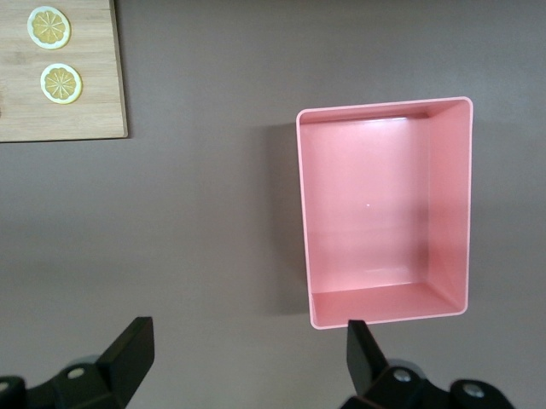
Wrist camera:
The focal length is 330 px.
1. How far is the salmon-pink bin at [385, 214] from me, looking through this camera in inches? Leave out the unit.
22
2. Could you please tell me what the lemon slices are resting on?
The lemon slices are resting on a light wooden board.
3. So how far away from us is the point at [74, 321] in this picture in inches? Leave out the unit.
23
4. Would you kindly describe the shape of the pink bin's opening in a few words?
Rectangular with rounded corners
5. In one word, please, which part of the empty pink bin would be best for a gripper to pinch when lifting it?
Rim
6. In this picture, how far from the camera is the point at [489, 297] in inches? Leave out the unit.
24
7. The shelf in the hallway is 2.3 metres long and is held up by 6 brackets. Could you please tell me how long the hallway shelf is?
The hallway shelf is 2.3 metres long.
